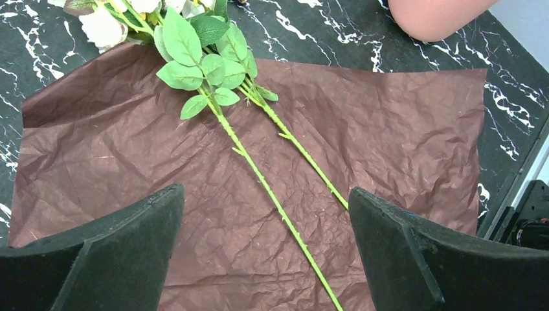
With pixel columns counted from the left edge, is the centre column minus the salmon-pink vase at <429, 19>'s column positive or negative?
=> Negative
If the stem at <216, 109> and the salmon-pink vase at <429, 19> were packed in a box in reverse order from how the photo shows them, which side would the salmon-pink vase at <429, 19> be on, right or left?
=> Left
